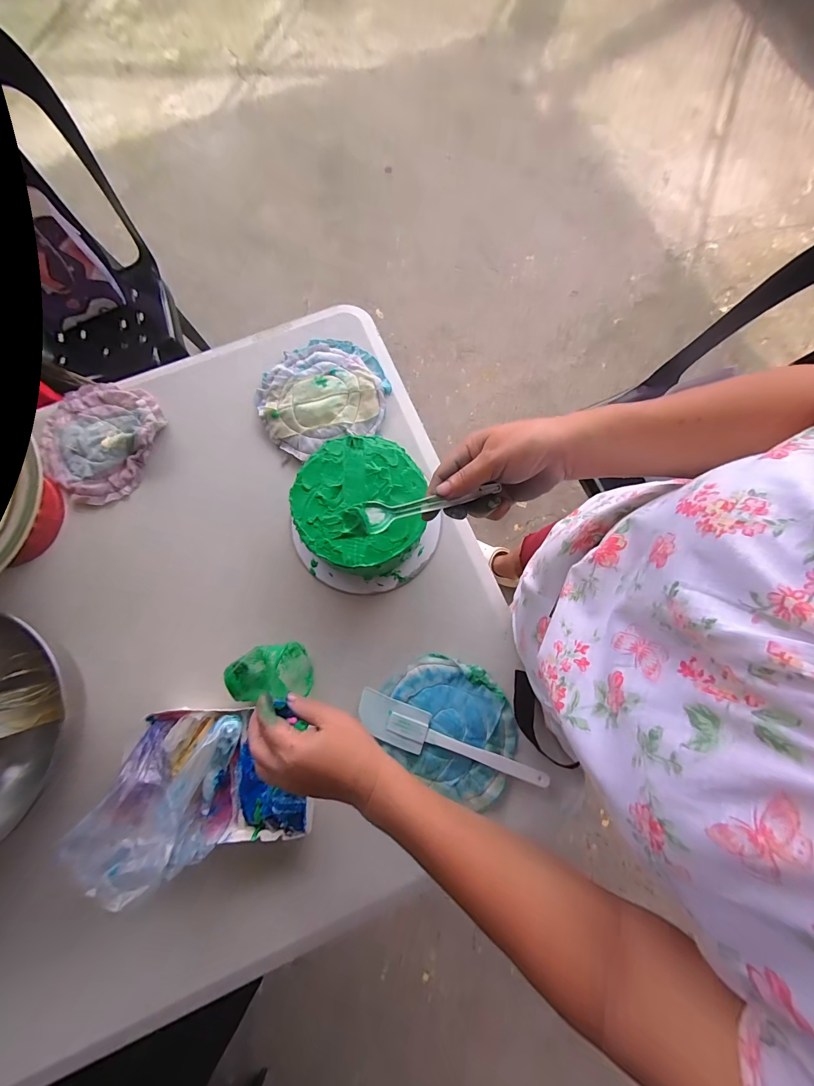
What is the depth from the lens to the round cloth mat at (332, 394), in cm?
51.2
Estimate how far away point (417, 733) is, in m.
0.422
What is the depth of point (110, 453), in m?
0.484
